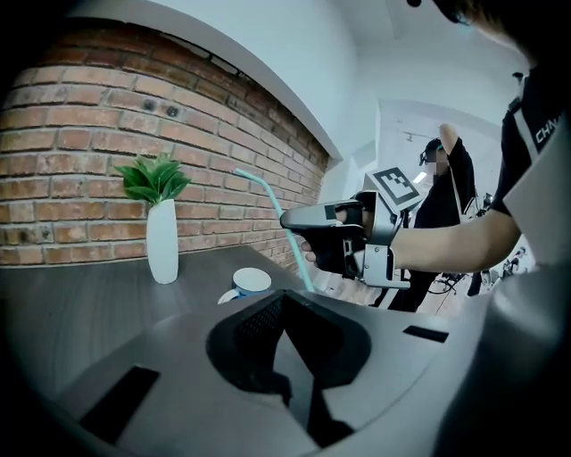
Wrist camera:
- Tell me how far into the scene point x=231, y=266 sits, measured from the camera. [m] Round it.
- Around 0.42 metres.
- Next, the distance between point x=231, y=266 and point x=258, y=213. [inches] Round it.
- Around 12 inches.
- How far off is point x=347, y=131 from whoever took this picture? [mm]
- The camera is 893 millimetres from point x=347, y=131.
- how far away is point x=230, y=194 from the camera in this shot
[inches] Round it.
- 20 inches, roughly.
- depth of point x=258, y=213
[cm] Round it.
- Point x=258, y=213 sits about 64 centimetres away.
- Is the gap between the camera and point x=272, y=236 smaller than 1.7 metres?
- yes
